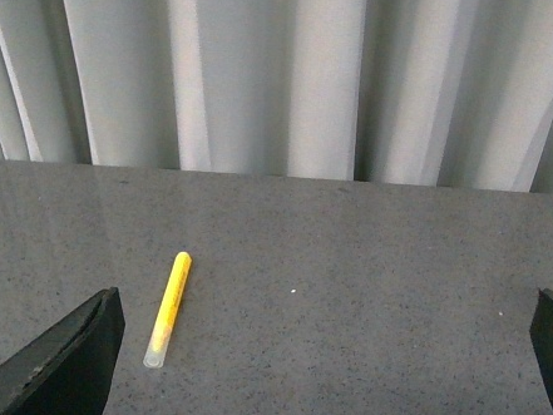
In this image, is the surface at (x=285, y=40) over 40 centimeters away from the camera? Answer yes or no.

Yes

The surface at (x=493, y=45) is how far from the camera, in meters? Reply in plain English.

In camera coordinates, the surface at (x=493, y=45) has a depth of 0.609 meters.

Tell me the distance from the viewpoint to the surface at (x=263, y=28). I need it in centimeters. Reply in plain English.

From where the picture was taken, the surface at (x=263, y=28) is about 58.9 centimeters away.

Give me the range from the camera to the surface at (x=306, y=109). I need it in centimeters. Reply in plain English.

Looking through the camera, the surface at (x=306, y=109) is about 62.4 centimeters away.

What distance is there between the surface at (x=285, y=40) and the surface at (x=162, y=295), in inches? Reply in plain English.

The distance separating the surface at (x=285, y=40) and the surface at (x=162, y=295) is roughly 13.1 inches.

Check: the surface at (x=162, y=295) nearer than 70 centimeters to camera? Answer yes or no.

Yes

